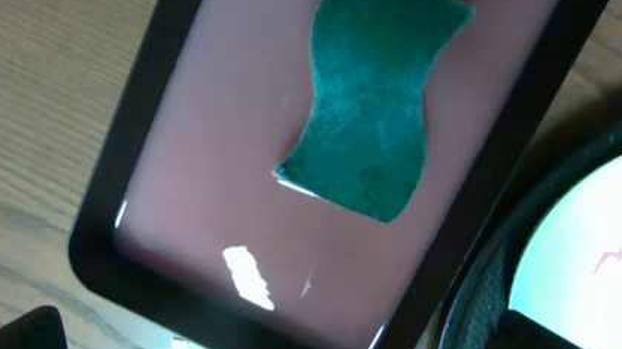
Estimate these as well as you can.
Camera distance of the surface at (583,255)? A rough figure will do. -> 267 mm
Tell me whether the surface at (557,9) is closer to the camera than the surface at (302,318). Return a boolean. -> true
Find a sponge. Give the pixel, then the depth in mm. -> (376,90), 238 mm
